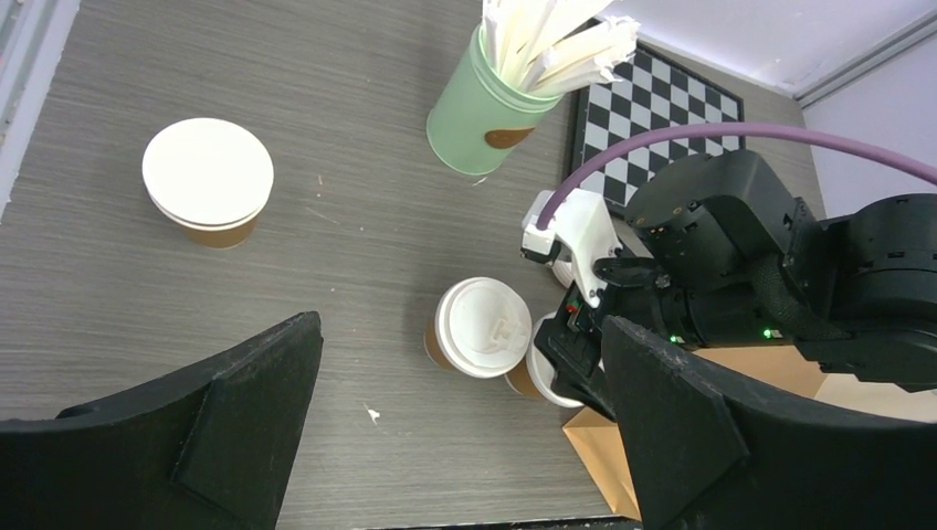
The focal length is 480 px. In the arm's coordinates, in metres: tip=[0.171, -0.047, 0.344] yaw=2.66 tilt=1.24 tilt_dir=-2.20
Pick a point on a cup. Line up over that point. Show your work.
Cup: at (483, 118)
Spot straight below the gripper: (326, 398)
Offset right in the picture: about 0.115 m
Offset up in the picture: about 0.268 m
Picture right, in the arm's axes = (cos(yaw), sin(yaw)) = (cos(2.66), sin(2.66)) = (-0.886, 0.463)
Picture up, in the arm's axes = (-sin(yaw), cos(yaw)) = (-0.463, -0.886)
Move = offset right * picture right + offset up * picture up = 0.115 * (-0.886, 0.463) + 0.268 * (-0.463, -0.886) = (-0.226, -0.184) m
New position = tip + move = (0.171, -0.047) + (-0.226, -0.184) = (-0.055, -0.231) m
Distance to move = sqrt((-0.226)^2 + (-0.184)^2) = 0.291 m
Lined up already (within 0.02 m)? 0.291 >= 0.02, so no
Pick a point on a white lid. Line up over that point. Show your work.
White lid: at (206, 159)
Spot straight below the gripper: (326, 398)
Offset right in the picture: about -0.118 m
Offset up in the picture: about 0.165 m
Picture right, in the arm's axes = (cos(yaw), sin(yaw)) = (cos(2.66), sin(2.66)) = (-0.886, 0.463)
Picture up, in the arm's axes = (-sin(yaw), cos(yaw)) = (-0.463, -0.886)
Move = offset right * picture right + offset up * picture up = -0.118 * (-0.886, 0.463) + 0.165 * (-0.463, -0.886) = (0.028, -0.201) m
New position = tip + move = (0.171, -0.047) + (0.028, -0.201) = (0.199, -0.248) m
Distance to move = sqrt(0.028^2 + (-0.201)^2) = 0.203 m
Lined up already (within 0.02 m)? 0.203 >= 0.02, so no
